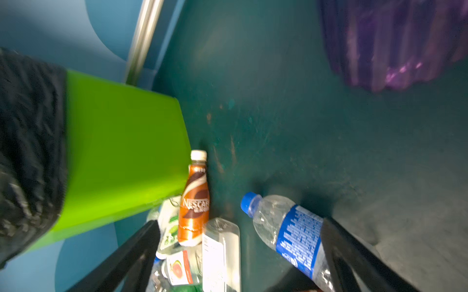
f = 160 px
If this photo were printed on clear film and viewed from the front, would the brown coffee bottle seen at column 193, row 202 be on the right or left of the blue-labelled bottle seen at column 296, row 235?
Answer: Left
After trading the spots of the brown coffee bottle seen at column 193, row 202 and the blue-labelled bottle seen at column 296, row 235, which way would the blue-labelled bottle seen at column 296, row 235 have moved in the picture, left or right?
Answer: Left
